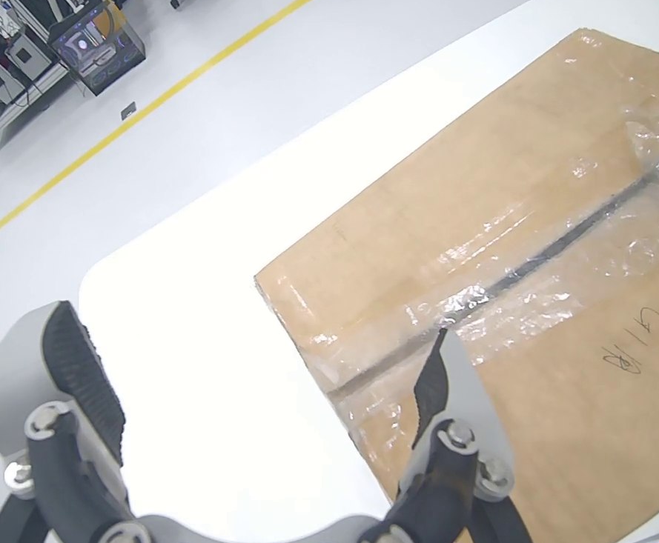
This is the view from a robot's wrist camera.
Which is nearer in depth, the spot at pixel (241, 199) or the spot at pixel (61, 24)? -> The spot at pixel (241, 199)
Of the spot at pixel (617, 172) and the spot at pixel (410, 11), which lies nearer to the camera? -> The spot at pixel (617, 172)
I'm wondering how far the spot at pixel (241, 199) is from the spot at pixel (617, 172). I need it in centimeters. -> About 45 cm
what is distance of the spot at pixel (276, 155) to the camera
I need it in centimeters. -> About 57 cm
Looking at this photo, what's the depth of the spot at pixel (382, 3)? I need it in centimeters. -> About 174 cm
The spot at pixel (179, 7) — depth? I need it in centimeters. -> About 245 cm
